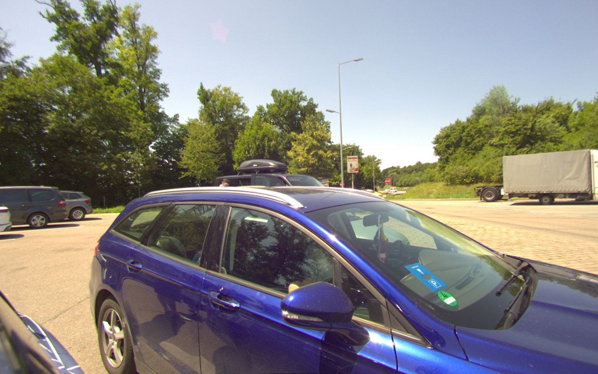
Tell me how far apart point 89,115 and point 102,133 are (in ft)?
6.22

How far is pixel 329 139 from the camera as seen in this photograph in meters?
24.2

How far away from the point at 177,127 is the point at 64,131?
20.8 meters

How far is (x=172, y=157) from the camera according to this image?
3680cm

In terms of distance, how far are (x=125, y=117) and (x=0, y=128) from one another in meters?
10.8

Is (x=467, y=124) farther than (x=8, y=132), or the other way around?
(x=467, y=124)

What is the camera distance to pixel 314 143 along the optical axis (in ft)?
77.5

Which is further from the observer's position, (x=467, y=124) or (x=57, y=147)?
(x=467, y=124)

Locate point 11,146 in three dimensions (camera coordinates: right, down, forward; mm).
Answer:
(-18948, -2526, 20796)

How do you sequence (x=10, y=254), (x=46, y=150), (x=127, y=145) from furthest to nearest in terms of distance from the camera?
(x=127, y=145) > (x=46, y=150) > (x=10, y=254)

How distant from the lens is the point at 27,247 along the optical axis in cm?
835

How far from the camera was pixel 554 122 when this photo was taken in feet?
117

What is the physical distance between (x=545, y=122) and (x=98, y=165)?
46173mm

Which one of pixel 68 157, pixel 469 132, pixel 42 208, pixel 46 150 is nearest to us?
pixel 42 208

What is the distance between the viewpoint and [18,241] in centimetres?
962

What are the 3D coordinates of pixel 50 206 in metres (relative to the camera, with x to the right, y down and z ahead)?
(-10.16, 0.83, 12.96)

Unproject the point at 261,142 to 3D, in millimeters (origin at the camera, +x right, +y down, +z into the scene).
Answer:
(-3668, -4766, 35003)

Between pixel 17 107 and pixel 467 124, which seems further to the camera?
pixel 467 124

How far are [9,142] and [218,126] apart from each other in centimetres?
2595

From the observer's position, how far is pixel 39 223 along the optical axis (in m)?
12.7

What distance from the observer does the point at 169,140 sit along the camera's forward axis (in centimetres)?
3878

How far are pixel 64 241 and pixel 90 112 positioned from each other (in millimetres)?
26665

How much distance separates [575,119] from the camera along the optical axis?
3669cm
